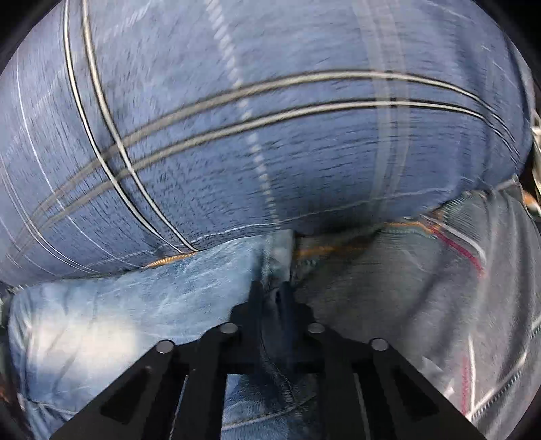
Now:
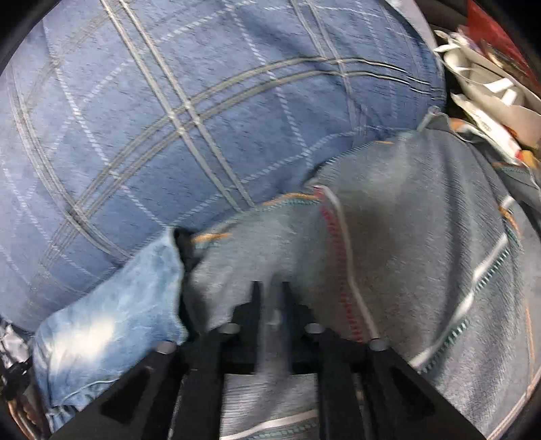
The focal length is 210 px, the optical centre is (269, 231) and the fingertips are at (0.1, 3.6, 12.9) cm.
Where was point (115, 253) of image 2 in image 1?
[166, 235]
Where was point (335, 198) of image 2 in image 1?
[475, 243]
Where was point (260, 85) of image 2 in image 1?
[455, 105]
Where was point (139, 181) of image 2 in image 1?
[287, 141]
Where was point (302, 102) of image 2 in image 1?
[466, 140]
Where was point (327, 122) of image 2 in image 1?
[466, 165]
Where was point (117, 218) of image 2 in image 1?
[203, 186]
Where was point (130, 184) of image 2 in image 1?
[267, 138]
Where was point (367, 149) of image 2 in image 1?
[475, 199]
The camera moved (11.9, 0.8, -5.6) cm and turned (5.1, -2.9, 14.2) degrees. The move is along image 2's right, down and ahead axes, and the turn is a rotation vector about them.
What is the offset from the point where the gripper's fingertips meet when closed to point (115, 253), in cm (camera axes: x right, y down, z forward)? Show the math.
Match in image 1: (166, 235)
Lens distortion: too large to triangulate
Depth by eye ≈ 19.5 cm
Right of the camera ≈ -18.0 cm
Down from the camera ≈ 2.5 cm
From the fingertips = (right, down, depth) − fingertips = (-18.0, 2.5, 19.5) − (0.1, 3.6, 12.9) = (-18.1, -1.1, 6.6) cm
If I closed now, would that point be between the fingertips? no
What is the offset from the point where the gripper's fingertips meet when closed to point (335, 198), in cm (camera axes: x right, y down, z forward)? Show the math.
Match in image 1: (475, 243)
Lens distortion: too large to triangulate
Depth by eye ≈ 15.6 cm
Right of the camera ≈ 5.2 cm
Down from the camera ≈ -2.5 cm
From the fingertips = (right, down, depth) − fingertips = (5.2, -2.5, 15.6) − (0.1, 3.6, 12.9) = (5.1, -6.1, 2.7) cm
If I closed now, would that point be between the fingertips? no
